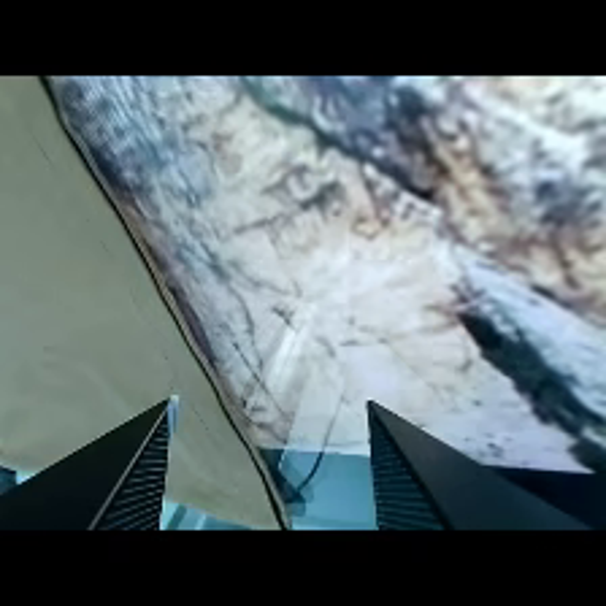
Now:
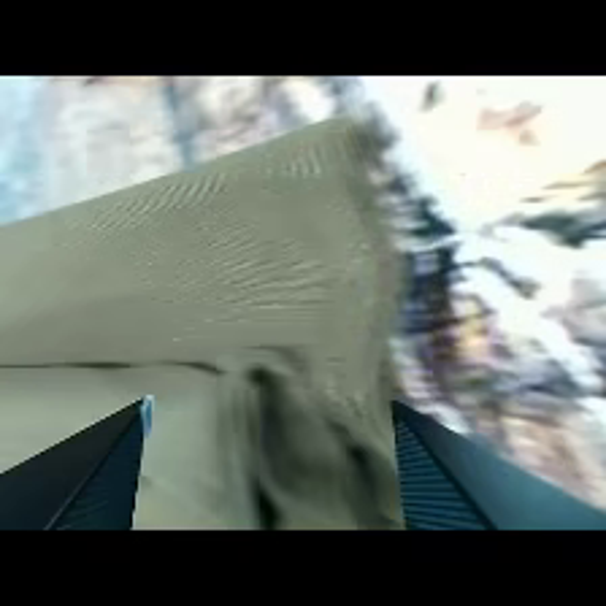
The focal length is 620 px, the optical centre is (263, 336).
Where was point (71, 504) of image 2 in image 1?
on the gripper
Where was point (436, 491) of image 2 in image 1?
on the gripper
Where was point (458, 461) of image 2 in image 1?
on the gripper
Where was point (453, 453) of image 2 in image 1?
on the gripper
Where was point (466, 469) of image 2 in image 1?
on the gripper
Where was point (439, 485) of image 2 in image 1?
on the gripper
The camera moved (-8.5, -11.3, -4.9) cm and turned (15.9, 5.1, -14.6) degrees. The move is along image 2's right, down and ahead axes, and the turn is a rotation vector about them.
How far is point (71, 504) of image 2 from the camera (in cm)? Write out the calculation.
Match in image 1: it moves with the camera, so can't triangulate
Estimated depth ≈ 10.7 cm
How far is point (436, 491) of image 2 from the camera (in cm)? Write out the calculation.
Match in image 1: it moves with the camera, so can't triangulate
Estimated depth ≈ 13.4 cm
